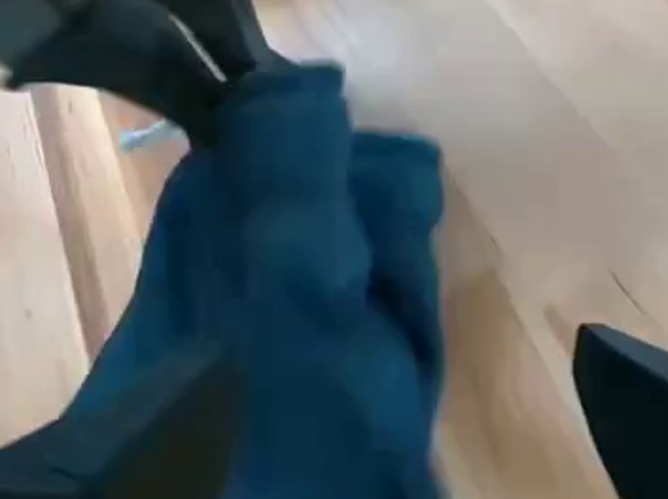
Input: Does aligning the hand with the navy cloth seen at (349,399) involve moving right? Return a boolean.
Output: false
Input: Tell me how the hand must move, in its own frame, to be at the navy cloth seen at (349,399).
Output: left 1.2 cm, down 4.1 cm and forward 4.5 cm
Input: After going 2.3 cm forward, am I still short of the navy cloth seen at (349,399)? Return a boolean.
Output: true
